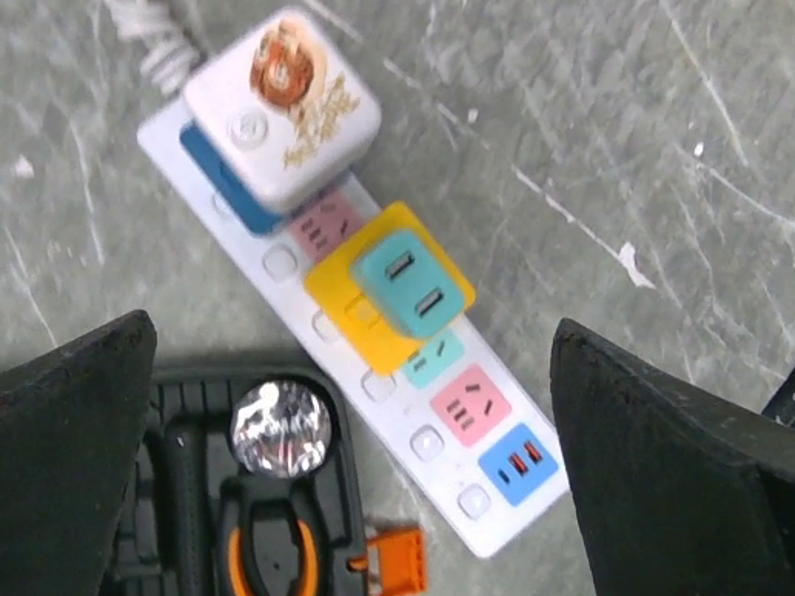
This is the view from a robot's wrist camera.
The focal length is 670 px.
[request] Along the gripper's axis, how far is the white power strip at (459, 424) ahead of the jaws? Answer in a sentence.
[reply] To be level with the white power strip at (459, 424), the gripper must still advance 2.9 inches.
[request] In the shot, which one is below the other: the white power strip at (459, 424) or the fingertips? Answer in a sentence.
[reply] The white power strip at (459, 424) appears below the fingertips in the shot.
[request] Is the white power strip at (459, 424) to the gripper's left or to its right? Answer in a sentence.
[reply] To line up with the white power strip at (459, 424), the gripper must shift right.
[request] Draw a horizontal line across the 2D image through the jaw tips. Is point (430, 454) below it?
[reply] Yes.
